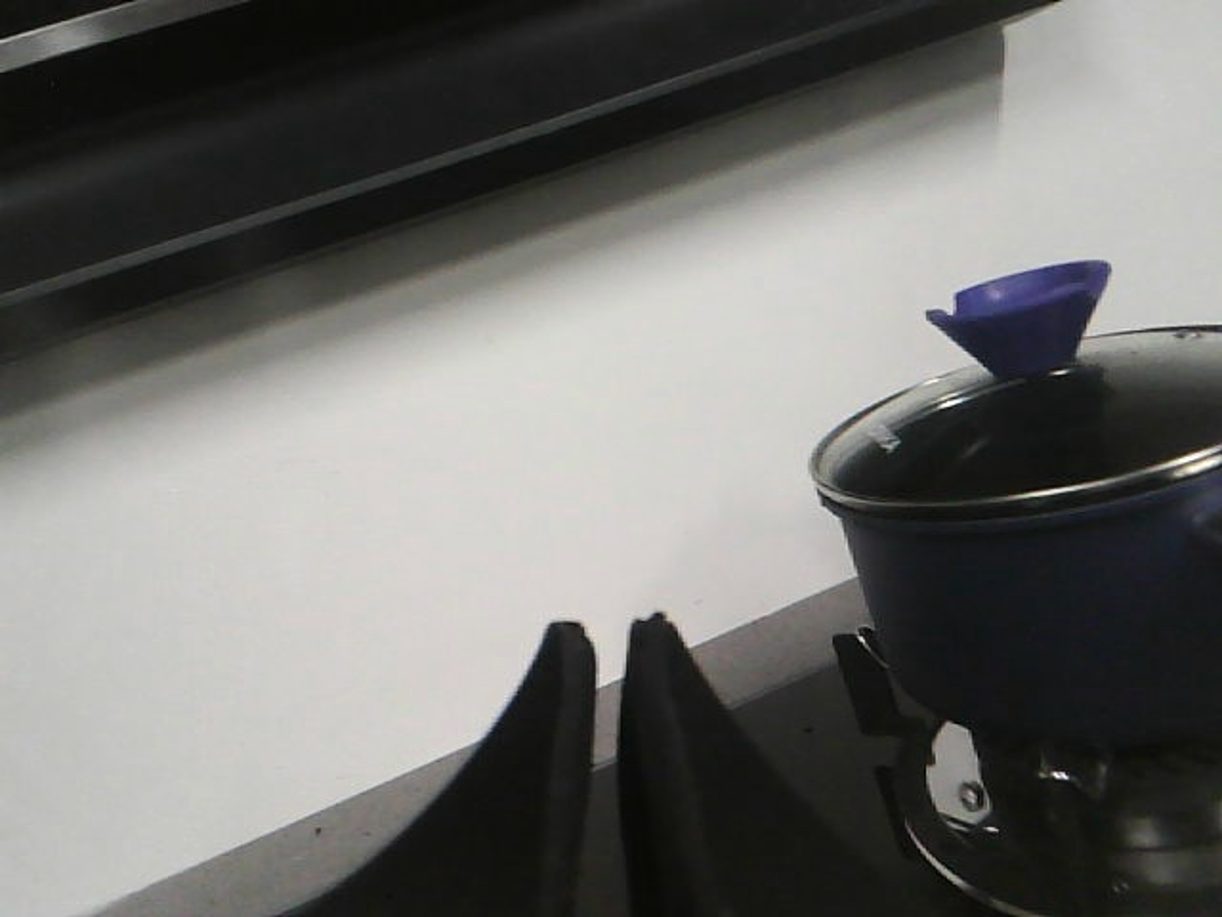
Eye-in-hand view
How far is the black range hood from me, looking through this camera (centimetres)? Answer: 43.4
